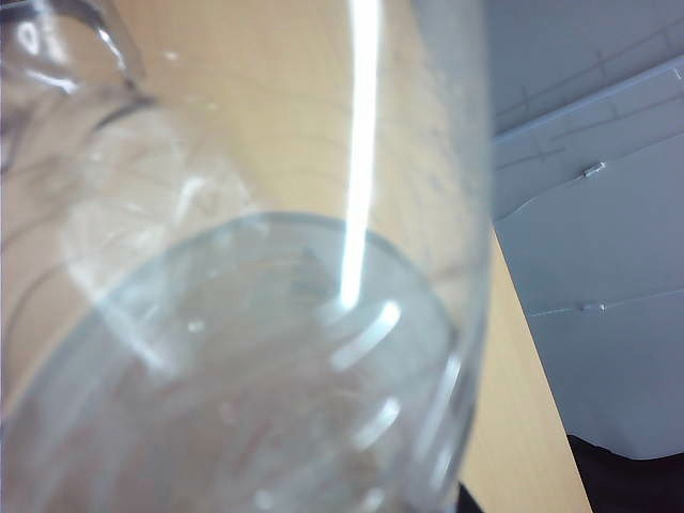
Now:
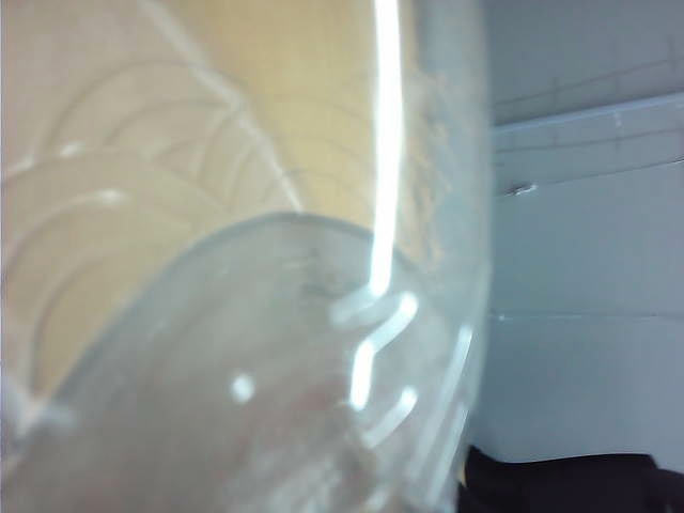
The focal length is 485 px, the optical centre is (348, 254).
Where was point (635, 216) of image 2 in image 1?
out of view
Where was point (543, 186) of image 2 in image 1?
[612, 162]
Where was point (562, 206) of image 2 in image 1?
[640, 177]
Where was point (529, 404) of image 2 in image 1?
[655, 394]
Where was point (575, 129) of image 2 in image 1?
[634, 95]
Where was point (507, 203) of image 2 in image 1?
[577, 187]
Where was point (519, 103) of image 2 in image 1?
[567, 83]
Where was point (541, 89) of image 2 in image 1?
[586, 64]
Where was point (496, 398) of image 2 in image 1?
[616, 393]
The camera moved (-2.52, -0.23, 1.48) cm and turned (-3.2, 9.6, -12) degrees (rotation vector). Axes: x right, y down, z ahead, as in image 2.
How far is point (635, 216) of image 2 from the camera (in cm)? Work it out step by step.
In image 1: out of view, so can't triangulate
Estimated depth ≈ 141.1 cm
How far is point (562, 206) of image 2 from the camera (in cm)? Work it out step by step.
In image 1: (640, 177)
Lens distortion: small
With the camera's turn undone = (640, 177) rotated by (3.2, -9.6, 12) degrees = (552, 207)
Shift in x = 552 - 562 = -10 px
Pixels from centre = 552 - 348 = 204 px
Depth = (focal length · move right - pixels from centre · move ahead) / shift = (485 · (-2.52) - 204 · 1.48) / (-10) = (-1222.2 - 301.92) / (-10) = -1524.12 / (-10) = 152.4 cm
